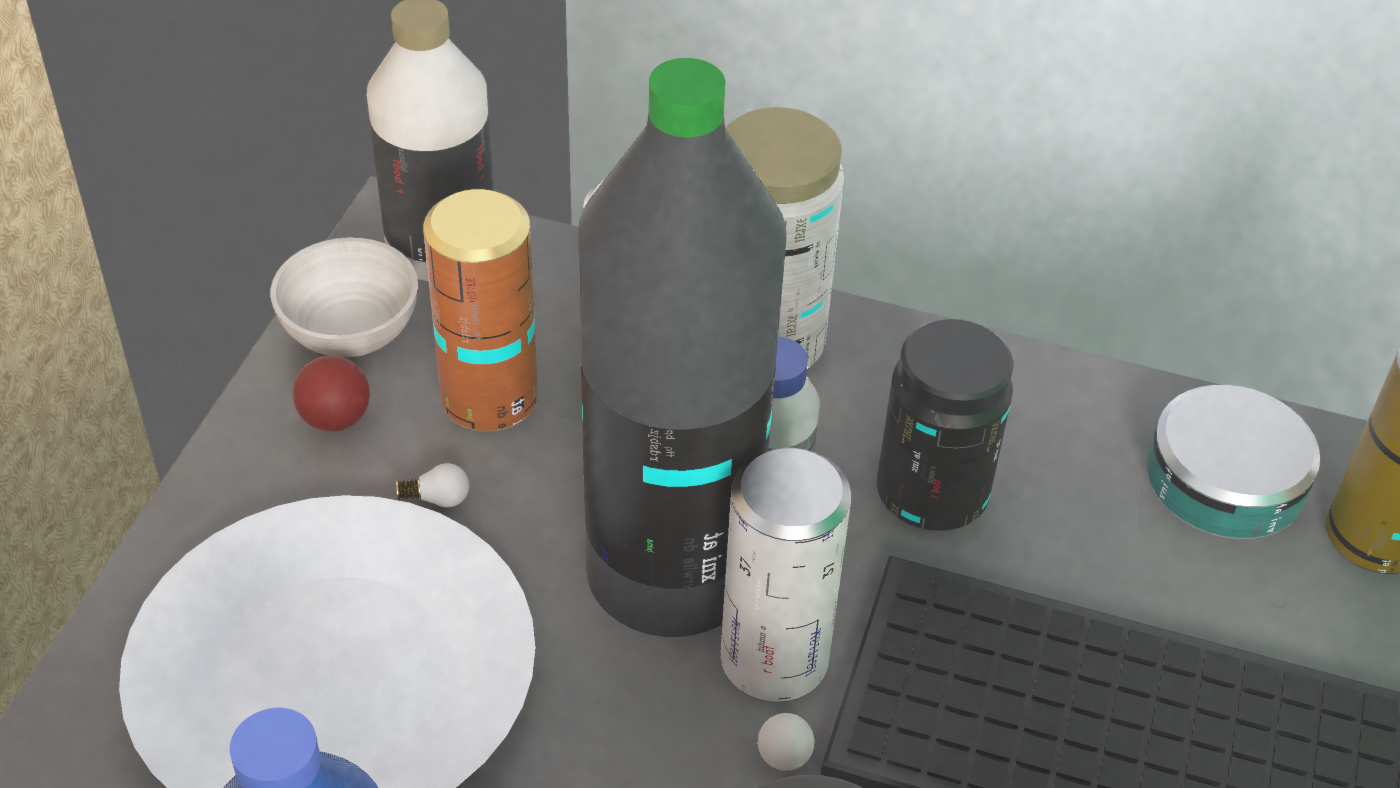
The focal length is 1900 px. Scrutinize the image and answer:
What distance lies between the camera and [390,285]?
108.6 cm

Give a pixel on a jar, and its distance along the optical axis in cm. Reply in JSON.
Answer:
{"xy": [945, 424], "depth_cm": 92.9}

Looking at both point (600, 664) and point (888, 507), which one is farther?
point (888, 507)

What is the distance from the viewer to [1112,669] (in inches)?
36.13

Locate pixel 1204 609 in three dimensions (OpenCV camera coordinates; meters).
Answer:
(0.256, 0.109, 0.965)

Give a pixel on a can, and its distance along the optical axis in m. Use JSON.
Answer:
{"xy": [482, 308], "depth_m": 0.958}

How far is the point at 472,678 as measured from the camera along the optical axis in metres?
0.912

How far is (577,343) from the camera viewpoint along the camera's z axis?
1.079 m

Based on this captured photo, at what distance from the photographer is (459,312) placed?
96.2cm

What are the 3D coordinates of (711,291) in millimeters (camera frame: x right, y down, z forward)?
(5, -42, 773)

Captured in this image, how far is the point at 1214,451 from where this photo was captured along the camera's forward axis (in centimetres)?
99.1

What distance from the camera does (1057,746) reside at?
2.922 feet

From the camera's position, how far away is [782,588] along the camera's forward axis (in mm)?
848

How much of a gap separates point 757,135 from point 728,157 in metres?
0.221

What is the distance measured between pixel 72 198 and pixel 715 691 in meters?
0.627

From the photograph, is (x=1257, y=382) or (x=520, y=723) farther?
(x=1257, y=382)

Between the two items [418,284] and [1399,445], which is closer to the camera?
[1399,445]

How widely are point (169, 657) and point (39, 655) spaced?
54.2 centimetres

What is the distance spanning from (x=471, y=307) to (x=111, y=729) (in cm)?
26.6
